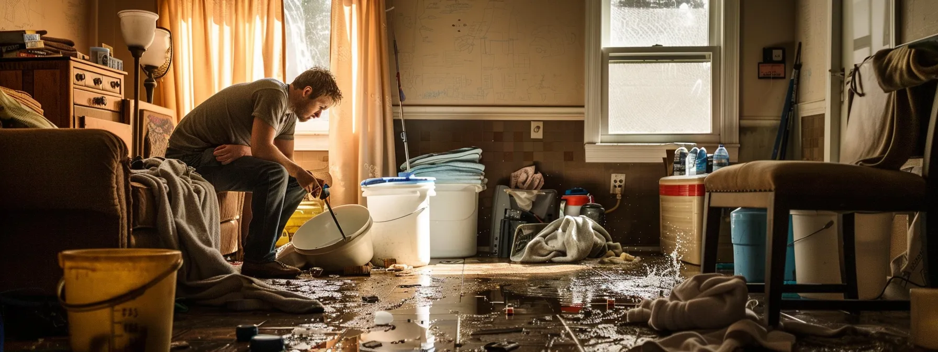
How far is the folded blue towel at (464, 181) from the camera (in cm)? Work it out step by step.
Edge pixels: (436, 179), (487, 182)
Actual size ≈ 30.6 cm
Apparent size = sqrt((487 - 436)^2 + (182 - 179)^2) = 51 px
Focal length ≈ 650 px
Depth = focal length * actual size / apparent size = 650 * 30.6 / 51 = 390.0 cm
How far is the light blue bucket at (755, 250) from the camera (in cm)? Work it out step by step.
Edge pixels: (762, 208), (762, 283)
Actual size ≈ 30.9 cm
Apparent size = 283 - 208 = 75 px
Depth = focal length * actual size / apparent size = 650 * 30.9 / 75 = 267.8 cm
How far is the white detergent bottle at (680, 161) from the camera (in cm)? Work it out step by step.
Edge pixels: (681, 146), (678, 175)
Actual size ≈ 16.7 cm
Apparent size = sqrt((681 - 678)^2 + (175 - 146)^2) = 29 px
Depth = focal length * actual size / apparent size = 650 * 16.7 / 29 = 374.3 cm
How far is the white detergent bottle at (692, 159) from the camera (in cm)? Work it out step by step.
Edge pixels: (692, 147), (690, 175)
Actual size ≈ 15.5 cm
Apparent size = sqrt((692 - 690)^2 + (175 - 147)^2) = 28 px
Depth = focal length * actual size / apparent size = 650 * 15.5 / 28 = 359.8 cm
